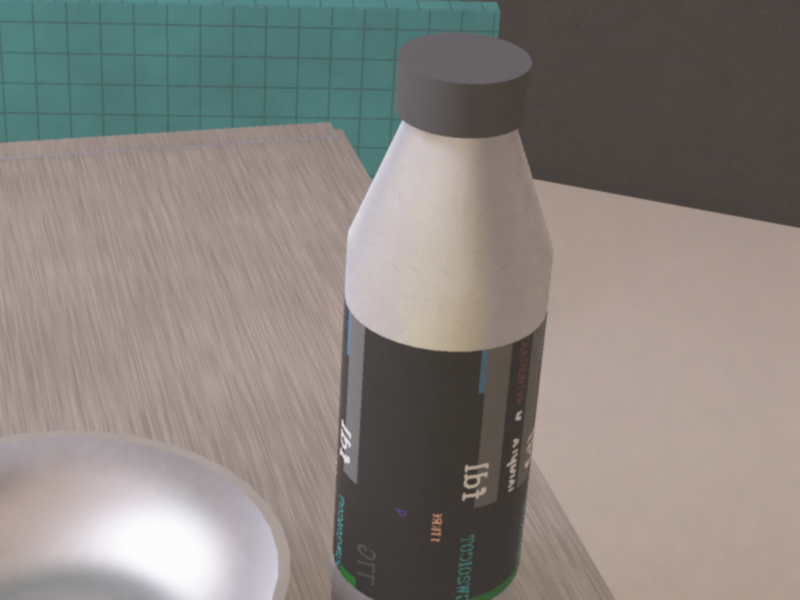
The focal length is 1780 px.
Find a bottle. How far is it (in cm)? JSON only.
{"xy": [442, 336], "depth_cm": 40.7}
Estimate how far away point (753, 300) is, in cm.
340.0
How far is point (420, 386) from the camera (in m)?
0.414
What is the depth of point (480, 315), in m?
0.405
